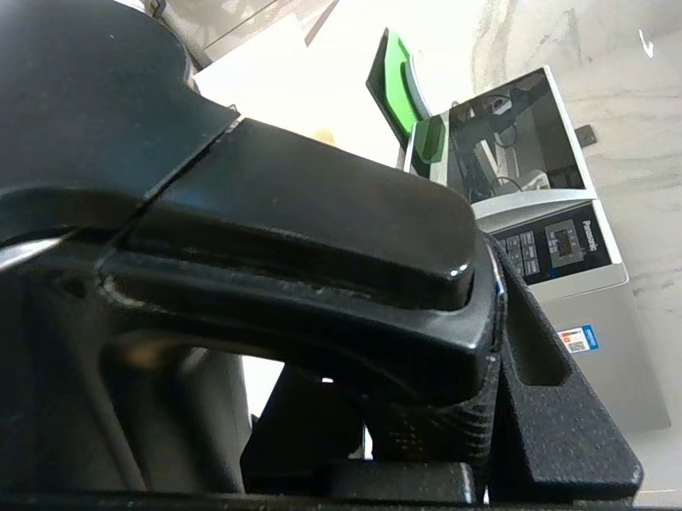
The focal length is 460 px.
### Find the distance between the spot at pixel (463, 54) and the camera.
142.5cm.

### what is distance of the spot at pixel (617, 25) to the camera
126.2cm, roughly.

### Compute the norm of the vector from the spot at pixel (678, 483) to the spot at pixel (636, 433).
It's about 7.6cm.

